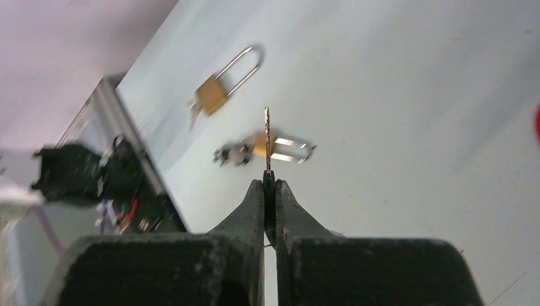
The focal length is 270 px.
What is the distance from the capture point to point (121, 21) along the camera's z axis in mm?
586

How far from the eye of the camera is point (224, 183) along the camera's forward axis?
40.4cm

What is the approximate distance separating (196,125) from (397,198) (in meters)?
0.324

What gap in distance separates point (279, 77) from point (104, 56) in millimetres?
462

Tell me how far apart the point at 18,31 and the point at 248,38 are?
0.437m

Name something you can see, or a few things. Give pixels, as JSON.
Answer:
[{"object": "key", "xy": [267, 136]}]

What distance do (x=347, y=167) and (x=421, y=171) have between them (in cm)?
7.7

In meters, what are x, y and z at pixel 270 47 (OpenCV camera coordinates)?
(-0.003, -0.161, 0.415)

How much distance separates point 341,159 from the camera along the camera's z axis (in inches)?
12.85

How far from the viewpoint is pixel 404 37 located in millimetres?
318

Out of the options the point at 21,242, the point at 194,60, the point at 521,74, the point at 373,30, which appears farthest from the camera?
the point at 21,242

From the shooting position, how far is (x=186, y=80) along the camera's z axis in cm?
49.5

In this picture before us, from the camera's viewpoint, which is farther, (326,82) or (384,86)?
(326,82)

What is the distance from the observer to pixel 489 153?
25.7 centimetres

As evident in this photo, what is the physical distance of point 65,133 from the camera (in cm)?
68.5

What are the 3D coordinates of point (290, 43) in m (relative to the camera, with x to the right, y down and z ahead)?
(0.026, -0.161, 0.398)

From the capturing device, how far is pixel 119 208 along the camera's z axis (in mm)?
506

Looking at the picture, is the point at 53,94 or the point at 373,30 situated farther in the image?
the point at 53,94
